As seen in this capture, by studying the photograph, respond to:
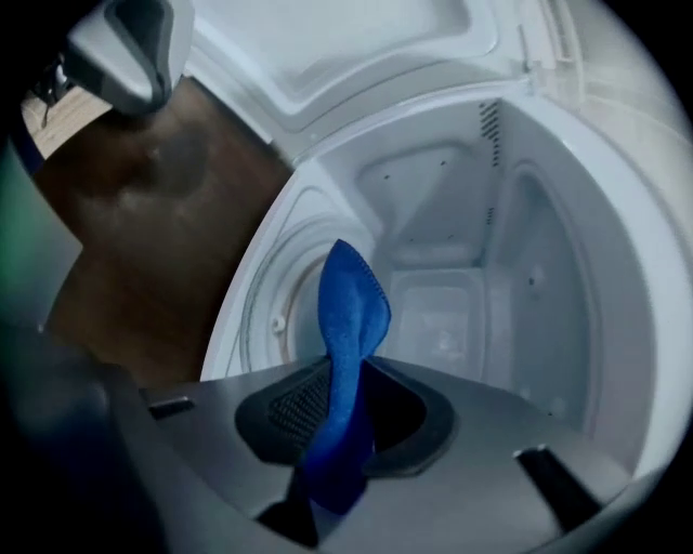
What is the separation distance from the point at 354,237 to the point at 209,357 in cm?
19.7

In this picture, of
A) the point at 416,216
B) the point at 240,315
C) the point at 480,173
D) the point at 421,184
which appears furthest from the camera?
the point at 416,216

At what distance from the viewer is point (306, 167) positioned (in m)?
0.146

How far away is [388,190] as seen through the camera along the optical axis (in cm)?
19.1

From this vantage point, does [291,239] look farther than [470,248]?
No

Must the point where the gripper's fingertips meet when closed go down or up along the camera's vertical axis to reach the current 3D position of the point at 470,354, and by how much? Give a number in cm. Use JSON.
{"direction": "down", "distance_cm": 8.1}

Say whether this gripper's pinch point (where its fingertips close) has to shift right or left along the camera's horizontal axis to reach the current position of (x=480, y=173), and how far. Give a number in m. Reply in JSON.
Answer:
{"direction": "right", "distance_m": 0.133}

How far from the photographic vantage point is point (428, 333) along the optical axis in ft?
0.938

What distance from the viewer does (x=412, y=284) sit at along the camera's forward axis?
0.324 m

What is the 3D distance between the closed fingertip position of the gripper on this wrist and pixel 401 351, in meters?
0.235

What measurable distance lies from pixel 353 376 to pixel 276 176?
0.703 ft

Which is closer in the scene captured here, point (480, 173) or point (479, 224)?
point (480, 173)

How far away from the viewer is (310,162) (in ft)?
0.486

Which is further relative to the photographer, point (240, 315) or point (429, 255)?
point (429, 255)

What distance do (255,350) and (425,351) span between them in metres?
0.286

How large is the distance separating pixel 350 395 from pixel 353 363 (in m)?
0.024

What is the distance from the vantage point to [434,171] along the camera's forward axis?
0.150 m

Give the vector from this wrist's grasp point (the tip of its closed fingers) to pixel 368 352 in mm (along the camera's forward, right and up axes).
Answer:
(3, 20, 0)

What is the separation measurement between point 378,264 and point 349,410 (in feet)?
0.729

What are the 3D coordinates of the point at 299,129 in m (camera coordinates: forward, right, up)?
(0.126, -0.051, 0.148)

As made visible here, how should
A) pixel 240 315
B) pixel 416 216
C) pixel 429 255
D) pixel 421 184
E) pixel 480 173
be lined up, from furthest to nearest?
pixel 429 255 > pixel 416 216 > pixel 421 184 > pixel 480 173 > pixel 240 315

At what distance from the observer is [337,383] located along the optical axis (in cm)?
9.9

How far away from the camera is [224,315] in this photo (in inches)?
3.65

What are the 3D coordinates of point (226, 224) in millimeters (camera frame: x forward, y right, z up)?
(125, -114, 48)

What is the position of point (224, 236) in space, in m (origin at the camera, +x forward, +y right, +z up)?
(0.125, -0.115, 0.037)

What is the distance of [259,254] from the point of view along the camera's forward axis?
0.361 feet

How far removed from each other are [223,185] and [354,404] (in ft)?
0.695
